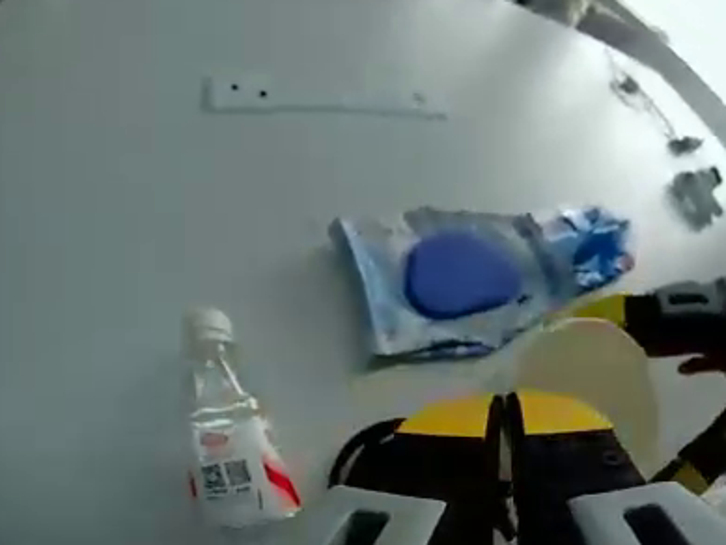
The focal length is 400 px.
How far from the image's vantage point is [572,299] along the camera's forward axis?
1.155 ft

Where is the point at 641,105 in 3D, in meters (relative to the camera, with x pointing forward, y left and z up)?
(0.839, -0.761, 0.473)

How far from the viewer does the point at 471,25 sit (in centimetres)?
67.3

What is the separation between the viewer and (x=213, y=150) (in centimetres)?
32.4

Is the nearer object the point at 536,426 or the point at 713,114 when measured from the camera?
the point at 536,426

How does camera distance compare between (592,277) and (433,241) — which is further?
(592,277)

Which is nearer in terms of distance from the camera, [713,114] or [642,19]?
[713,114]

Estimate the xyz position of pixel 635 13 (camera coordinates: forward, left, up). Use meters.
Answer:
(1.615, -1.563, 1.607)

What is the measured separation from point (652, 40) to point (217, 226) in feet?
8.384

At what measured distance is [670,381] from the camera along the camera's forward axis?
333mm

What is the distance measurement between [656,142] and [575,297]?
680mm

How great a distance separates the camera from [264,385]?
0.245 metres

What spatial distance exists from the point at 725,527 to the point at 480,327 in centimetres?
27.6

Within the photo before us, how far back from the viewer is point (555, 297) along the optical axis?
0.337 meters

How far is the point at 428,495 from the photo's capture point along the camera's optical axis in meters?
0.071

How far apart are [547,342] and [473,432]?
0.180 feet

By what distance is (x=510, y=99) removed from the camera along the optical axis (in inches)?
21.34

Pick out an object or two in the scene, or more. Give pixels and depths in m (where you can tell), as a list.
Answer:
- small water bottle (236, 437)
- pale cup (605, 364): 0.131 m
- white strip (323, 97): 0.403 m
